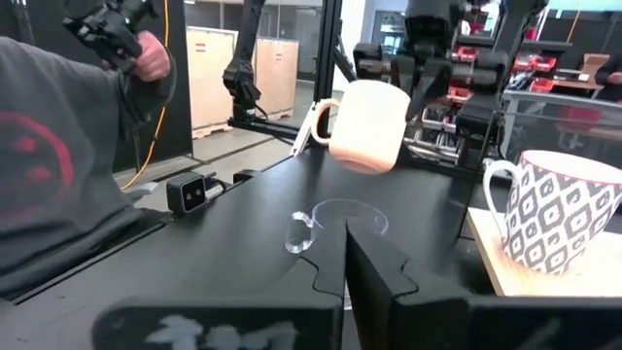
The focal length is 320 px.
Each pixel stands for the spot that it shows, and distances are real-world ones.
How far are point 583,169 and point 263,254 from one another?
329 millimetres

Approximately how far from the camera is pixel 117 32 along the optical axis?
0.461m

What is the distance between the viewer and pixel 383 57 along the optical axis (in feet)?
1.371

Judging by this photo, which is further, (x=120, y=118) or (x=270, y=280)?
(x=120, y=118)

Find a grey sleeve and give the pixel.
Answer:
(148,95)

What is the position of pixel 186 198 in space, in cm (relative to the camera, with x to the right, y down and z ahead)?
(-17.1, 3.1, 42.3)

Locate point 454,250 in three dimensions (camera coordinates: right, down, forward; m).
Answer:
(0.189, 0.099, 0.418)

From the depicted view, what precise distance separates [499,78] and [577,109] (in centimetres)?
93.8

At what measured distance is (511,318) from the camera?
35 millimetres

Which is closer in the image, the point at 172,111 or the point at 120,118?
the point at 120,118

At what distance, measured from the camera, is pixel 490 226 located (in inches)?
15.18

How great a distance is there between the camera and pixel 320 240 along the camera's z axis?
3.34 inches

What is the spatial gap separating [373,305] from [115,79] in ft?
2.004

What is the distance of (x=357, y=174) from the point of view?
2.079 ft

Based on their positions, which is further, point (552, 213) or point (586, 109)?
point (586, 109)

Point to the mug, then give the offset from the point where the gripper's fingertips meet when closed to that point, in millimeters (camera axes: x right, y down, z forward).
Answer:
[367,124], offset (52, -76, 246)

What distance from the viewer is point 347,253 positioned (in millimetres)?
83

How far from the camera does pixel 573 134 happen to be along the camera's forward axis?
43.26 inches

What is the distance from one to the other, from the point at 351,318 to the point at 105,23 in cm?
51.5
